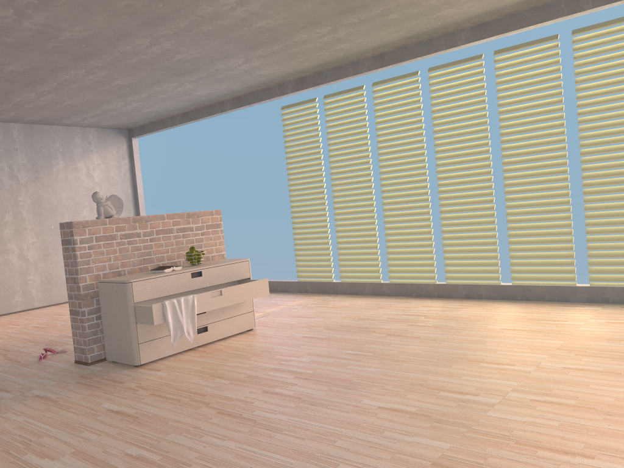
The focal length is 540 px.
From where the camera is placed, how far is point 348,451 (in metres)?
2.17

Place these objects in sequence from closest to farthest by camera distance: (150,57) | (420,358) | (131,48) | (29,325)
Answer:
(420,358)
(131,48)
(150,57)
(29,325)

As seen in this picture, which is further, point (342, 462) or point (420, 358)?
point (420, 358)

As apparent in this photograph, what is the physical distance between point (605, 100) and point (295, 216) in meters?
3.41

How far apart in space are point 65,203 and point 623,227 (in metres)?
6.78

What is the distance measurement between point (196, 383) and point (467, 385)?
5.18 feet

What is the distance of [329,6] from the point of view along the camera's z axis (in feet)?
13.2

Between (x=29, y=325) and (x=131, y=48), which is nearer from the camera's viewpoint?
(x=131, y=48)

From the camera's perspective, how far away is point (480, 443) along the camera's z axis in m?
2.13

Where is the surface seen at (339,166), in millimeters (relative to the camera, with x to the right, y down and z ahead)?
(304, -746, 5934)

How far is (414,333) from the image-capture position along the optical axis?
3.99 m

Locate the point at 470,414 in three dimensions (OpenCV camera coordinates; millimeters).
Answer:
(708, 809, 2420)

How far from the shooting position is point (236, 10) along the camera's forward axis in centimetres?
393

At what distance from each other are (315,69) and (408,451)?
4.53 metres

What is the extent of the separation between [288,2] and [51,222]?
5.13 metres

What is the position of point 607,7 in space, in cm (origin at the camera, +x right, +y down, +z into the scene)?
(231, -177, 422)

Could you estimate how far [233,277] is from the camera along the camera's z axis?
445 centimetres

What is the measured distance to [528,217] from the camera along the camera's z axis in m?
4.72

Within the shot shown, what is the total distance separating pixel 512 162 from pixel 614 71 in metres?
1.02

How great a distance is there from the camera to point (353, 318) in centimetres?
471

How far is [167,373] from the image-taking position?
3545 millimetres

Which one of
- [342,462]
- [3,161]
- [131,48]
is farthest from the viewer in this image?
[3,161]

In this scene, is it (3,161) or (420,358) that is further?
(3,161)
